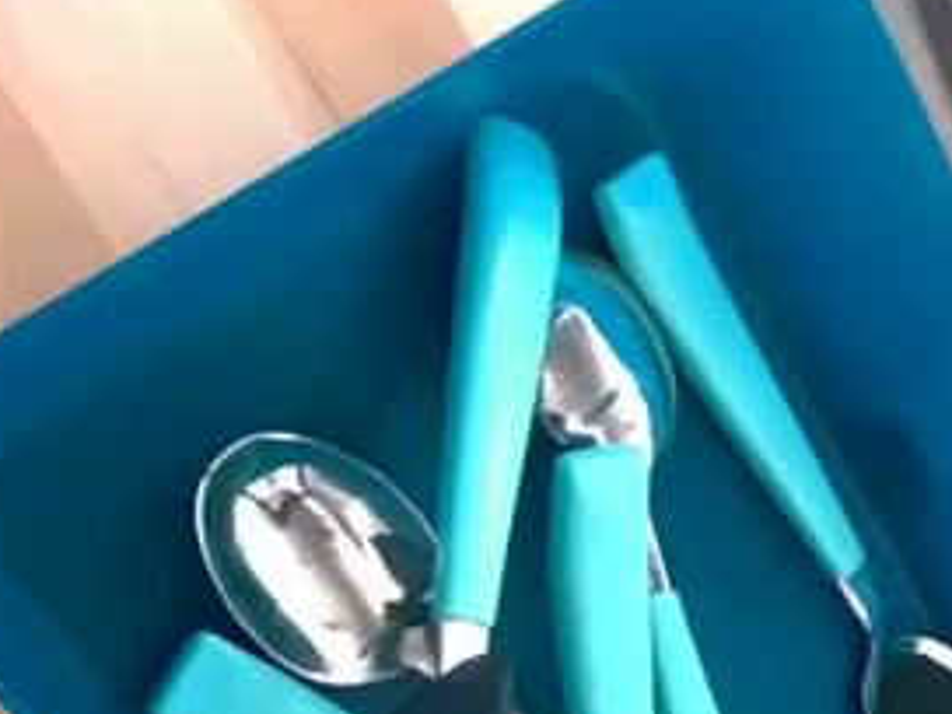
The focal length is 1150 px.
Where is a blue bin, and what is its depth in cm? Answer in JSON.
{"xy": [264, 323], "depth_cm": 21.7}
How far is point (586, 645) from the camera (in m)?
0.22
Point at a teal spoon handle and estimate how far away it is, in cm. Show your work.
Position in the image: (516, 208)
Endpoints: (448, 369), (538, 378)
Size in the image = √((538 − 448)² + (378 − 369)²) = 90 px
Actual size ≈ 1.7 cm
Depth = focal length × actual size ÷ size in the image = 1150 × 1.7 ÷ 90 = 21.7 cm
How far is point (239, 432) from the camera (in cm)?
21.6
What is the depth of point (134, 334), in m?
0.20
